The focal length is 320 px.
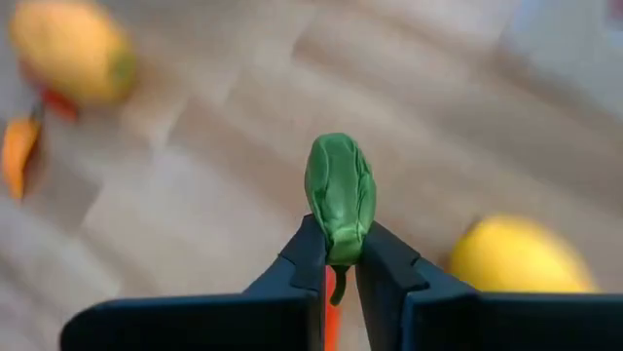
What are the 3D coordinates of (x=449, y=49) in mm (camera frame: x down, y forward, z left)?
(-79, 194, -81)

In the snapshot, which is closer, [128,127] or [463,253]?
[463,253]

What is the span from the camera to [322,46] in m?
0.205

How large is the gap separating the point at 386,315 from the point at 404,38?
0.179m

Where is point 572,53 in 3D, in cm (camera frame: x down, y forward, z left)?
(-7.2, 18.1, -14.7)

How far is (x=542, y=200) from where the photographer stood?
17.3 centimetres

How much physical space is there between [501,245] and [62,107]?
278 mm

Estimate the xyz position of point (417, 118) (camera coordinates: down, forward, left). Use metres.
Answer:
(-0.035, 0.190, -0.059)

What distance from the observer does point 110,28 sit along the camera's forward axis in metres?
0.189

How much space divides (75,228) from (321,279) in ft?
0.704

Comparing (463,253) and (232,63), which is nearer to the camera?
(463,253)

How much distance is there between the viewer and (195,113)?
208 millimetres

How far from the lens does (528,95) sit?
0.602 ft

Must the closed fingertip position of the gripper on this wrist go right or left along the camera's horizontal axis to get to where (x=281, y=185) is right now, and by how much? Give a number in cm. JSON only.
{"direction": "left", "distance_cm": 3.3}

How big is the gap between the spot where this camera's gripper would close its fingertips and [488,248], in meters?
0.074

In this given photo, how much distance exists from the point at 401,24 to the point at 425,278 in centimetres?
18.2

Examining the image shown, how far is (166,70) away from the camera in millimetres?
216

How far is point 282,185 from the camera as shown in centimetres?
19.3

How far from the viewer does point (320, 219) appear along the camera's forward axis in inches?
3.54

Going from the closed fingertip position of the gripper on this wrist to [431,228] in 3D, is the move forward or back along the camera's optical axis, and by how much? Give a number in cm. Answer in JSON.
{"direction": "forward", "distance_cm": 6.9}

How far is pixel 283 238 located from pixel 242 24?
0.146m

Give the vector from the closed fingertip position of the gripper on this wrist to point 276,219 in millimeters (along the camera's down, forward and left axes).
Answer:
(7, 81, 35)

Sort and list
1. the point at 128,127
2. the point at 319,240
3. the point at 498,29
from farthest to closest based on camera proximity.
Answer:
the point at 128,127 → the point at 498,29 → the point at 319,240

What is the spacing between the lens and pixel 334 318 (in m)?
0.171

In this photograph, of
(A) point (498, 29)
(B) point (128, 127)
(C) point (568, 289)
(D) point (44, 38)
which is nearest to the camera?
(C) point (568, 289)

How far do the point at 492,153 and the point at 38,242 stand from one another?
0.960ft

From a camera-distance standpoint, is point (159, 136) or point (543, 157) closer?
point (543, 157)
